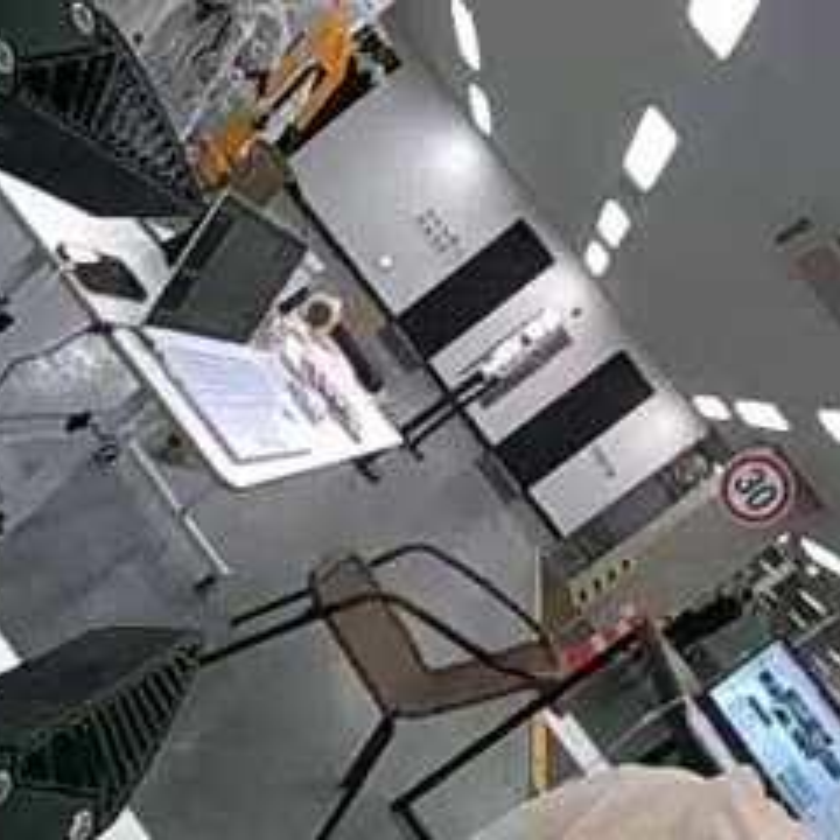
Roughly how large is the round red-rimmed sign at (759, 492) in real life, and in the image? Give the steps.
Real size ≈ 47.3 cm
Edges: (759, 449), (759, 526)
Apparent size = 526 - 449 = 77 px
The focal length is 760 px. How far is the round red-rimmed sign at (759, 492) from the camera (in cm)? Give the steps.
Depth = focal length * real size / apparent size = 760 * 47.3 / 77 = 466.9 cm
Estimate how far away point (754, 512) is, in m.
4.657
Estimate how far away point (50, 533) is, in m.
1.770
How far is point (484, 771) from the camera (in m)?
3.003
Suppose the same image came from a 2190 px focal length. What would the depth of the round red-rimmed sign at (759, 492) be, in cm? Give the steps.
Depth = focal length * real size / apparent size = 2190 * 47.3 / 77 = 1345.3 cm
